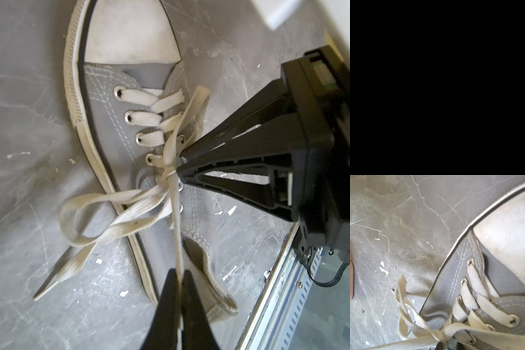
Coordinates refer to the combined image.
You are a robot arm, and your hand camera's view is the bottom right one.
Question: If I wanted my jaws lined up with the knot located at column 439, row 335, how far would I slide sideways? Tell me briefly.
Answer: Maybe 0.6cm left.

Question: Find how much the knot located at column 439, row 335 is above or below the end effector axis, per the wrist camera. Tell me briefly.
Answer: 1.3cm up in the wrist view.

